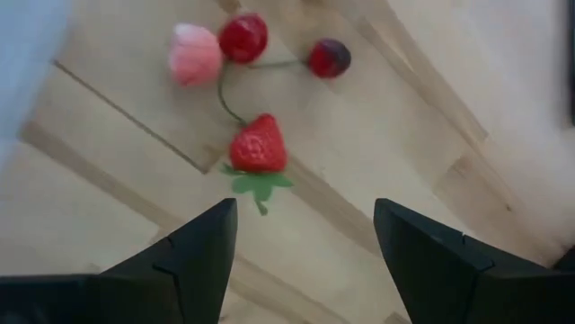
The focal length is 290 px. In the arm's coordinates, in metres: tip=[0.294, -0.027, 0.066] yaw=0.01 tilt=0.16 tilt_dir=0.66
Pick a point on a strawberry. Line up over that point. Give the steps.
Strawberry: pixel (258, 145)
Going straight down, the gripper lands at: (288, 159)
Error right in the image ≈ -0.019 m
Error up in the image ≈ 0.013 m
Image right, in the arm's axes = (cos(yaw), sin(yaw)) = (cos(0.01), sin(0.01)) = (1.000, 0.010)
Image up, in the arm's axes = (-sin(yaw), cos(yaw)) = (-0.010, 1.000)
Move = error right · image right + error up · image up = -0.019 · (1.000, 0.010) + 0.013 · (-0.010, 1.000) = (-0.019, 0.013) m
New position = tip + move = (0.294, -0.027) + (-0.019, 0.013) = (0.275, -0.014) m
Length of the move = √((-0.019)² + 0.013²) = 0.023 m
Lined up before moving (within 0.02 m)? 0.023 ≥ 0.02, so no
